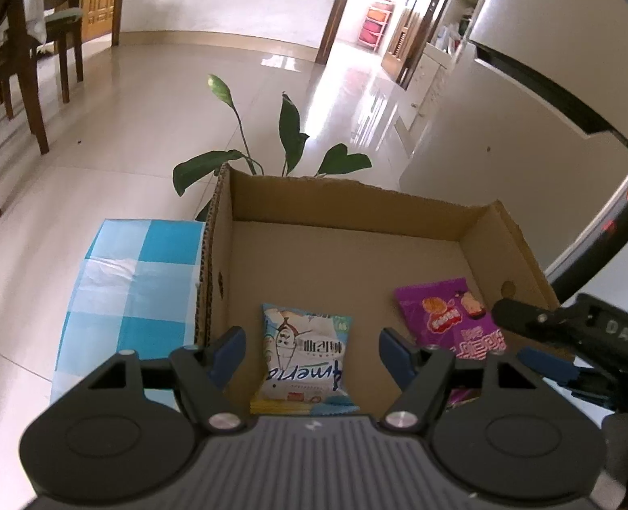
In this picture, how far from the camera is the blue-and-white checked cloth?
21.9cm.
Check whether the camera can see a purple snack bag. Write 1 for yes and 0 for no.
1
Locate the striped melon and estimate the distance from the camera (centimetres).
No striped melon in view.
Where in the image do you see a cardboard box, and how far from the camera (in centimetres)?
(349, 200), 26.7cm
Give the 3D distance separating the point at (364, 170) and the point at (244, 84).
82.9cm.
